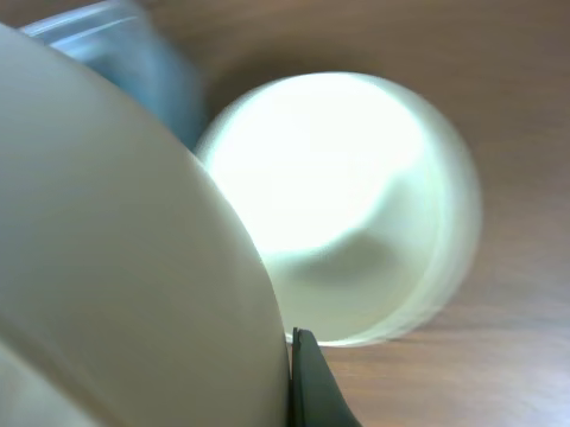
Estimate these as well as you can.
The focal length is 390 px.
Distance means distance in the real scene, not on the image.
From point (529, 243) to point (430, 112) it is 11.3 centimeters.
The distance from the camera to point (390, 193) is 28.9 centimeters.
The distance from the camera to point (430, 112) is 28.1 centimeters.
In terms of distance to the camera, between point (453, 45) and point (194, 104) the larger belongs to point (194, 104).
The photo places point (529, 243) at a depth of 26.7 centimeters.
